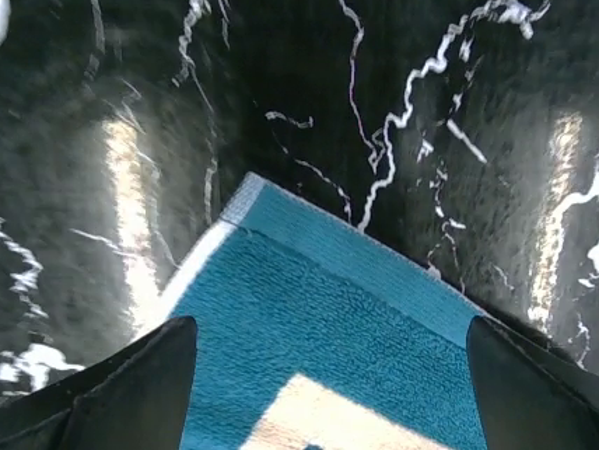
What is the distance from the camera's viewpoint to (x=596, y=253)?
0.17 m

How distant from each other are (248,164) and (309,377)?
0.07 m

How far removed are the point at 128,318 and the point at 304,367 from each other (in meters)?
0.06

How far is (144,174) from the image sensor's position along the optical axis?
16.6cm

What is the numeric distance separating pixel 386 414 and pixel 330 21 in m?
0.13

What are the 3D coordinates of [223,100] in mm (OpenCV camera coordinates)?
(-21, -35, 158)

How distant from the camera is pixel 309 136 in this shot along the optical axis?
0.16 meters

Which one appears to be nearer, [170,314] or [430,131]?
[430,131]

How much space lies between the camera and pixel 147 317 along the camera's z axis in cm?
18.2

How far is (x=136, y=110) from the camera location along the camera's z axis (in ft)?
0.52

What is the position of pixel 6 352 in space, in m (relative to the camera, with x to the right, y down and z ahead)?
(-0.099, 0.043, 0.188)

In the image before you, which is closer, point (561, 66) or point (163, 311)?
point (561, 66)

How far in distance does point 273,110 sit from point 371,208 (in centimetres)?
4.1

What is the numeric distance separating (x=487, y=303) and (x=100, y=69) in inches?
5.43

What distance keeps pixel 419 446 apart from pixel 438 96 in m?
0.12

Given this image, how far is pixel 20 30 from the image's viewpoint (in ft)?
0.50

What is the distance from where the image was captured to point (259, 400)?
18.9 cm

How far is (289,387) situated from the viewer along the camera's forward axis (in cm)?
18.7

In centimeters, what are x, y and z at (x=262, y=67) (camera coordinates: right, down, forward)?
(-1.0, -4.3, 15.5)

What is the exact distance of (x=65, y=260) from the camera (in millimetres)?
176

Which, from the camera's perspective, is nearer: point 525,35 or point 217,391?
point 525,35
